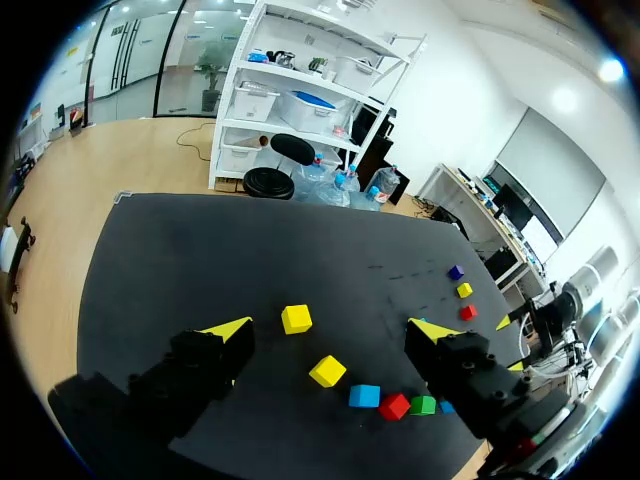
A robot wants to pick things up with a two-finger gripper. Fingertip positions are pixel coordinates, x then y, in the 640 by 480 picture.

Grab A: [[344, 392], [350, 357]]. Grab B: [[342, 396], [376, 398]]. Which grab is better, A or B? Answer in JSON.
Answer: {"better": "B", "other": "slips"}

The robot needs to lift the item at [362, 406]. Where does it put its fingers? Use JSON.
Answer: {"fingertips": [[359, 373], [361, 420]]}

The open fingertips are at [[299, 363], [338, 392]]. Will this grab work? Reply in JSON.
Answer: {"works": true}

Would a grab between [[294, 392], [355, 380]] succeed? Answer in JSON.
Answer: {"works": false, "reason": "slips"}

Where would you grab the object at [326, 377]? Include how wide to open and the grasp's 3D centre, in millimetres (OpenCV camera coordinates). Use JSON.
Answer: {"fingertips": [[310, 358], [338, 385]], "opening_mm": 54, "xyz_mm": [-6, 167, 238]}

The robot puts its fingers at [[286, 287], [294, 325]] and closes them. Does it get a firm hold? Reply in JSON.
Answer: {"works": false, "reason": "finger_hits_object"}

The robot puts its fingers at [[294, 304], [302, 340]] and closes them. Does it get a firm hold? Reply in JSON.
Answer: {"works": true}

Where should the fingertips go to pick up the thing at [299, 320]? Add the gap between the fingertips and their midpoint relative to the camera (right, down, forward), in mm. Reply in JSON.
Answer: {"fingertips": [[293, 304], [299, 340]], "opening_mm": 54, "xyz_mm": [-46, 106, 273]}

